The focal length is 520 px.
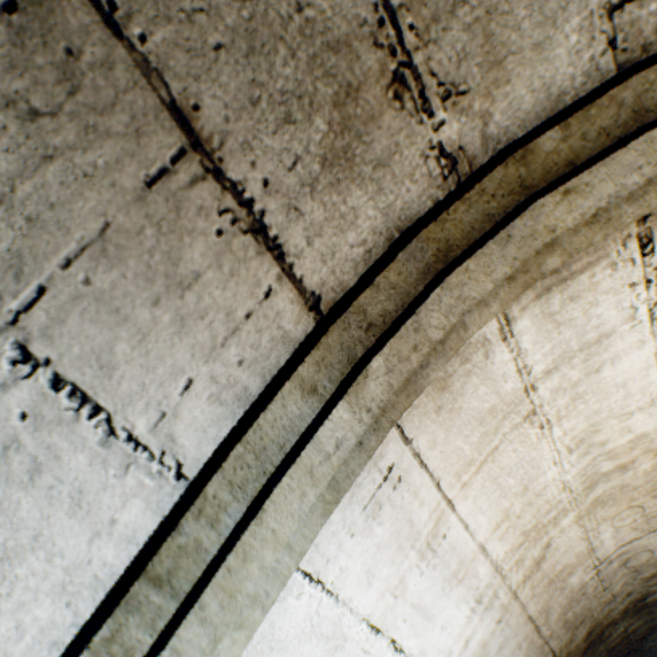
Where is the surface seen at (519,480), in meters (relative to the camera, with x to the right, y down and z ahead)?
(0.50, 0.41, 1.36)

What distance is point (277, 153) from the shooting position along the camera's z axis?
29.4 inches

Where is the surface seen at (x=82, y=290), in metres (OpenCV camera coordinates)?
(-0.29, -0.04, 0.60)

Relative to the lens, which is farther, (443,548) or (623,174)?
(443,548)

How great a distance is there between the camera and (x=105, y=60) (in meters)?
0.60

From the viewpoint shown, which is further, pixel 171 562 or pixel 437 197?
pixel 437 197

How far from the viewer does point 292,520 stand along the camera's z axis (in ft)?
2.55

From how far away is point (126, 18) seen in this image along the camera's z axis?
0.61m

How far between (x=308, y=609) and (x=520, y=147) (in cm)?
90

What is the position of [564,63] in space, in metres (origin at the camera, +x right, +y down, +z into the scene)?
(0.37, -0.41, 0.90)

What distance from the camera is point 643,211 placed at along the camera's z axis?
1037mm

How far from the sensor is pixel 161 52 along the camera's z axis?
0.63 metres

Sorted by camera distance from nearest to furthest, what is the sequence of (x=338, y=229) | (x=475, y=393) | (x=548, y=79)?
(x=338, y=229) < (x=548, y=79) < (x=475, y=393)

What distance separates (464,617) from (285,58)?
1.36m

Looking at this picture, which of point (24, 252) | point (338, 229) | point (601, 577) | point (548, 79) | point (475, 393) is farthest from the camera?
point (601, 577)

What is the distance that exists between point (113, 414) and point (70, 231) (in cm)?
22

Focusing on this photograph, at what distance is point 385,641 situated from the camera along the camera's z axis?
1100 mm

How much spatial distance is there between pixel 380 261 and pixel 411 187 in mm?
129

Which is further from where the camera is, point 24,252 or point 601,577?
point 601,577

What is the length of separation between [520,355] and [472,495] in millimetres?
362

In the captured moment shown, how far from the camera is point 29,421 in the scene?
566mm

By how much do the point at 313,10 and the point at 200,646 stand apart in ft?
2.88

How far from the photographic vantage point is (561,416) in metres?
1.33
